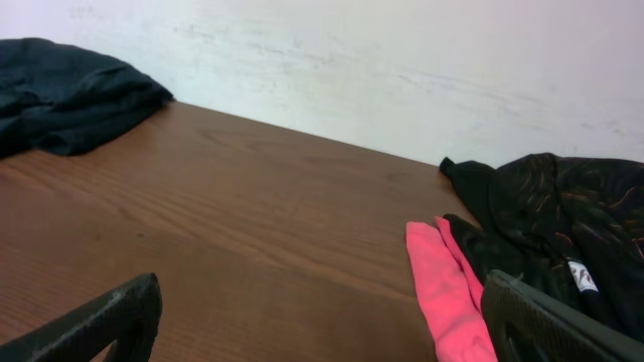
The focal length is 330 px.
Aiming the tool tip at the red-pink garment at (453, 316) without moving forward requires 12.3 centimeters to the right and 16.9 centimeters down.
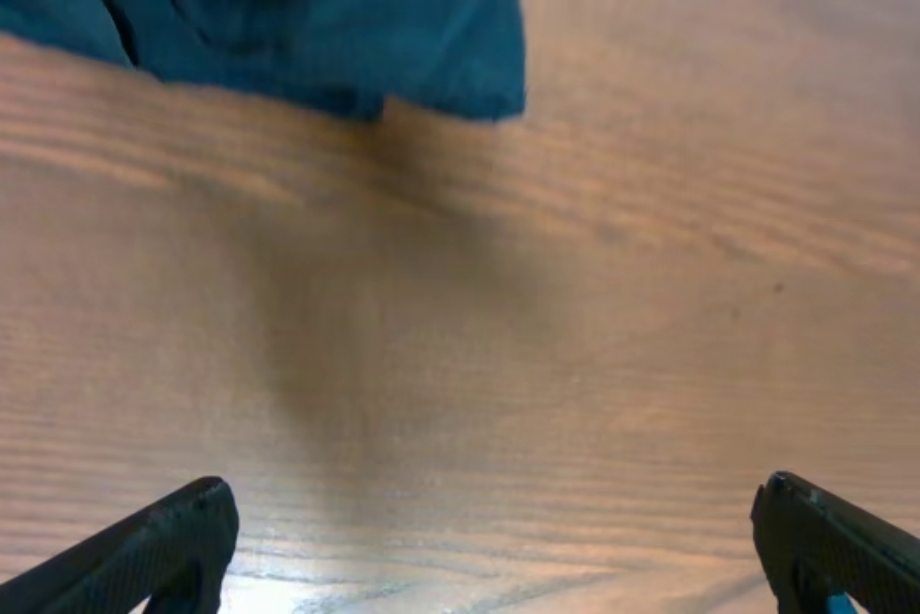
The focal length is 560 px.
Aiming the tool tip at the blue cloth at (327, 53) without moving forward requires 8.5 centimeters to the left and 6.5 centimeters up.
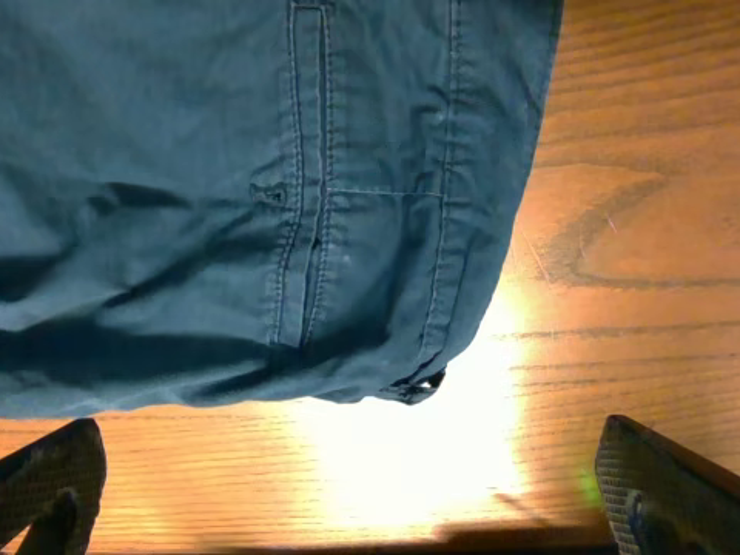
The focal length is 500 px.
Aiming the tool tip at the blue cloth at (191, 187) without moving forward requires 7.0 centimeters to the left and 1.4 centimeters up.
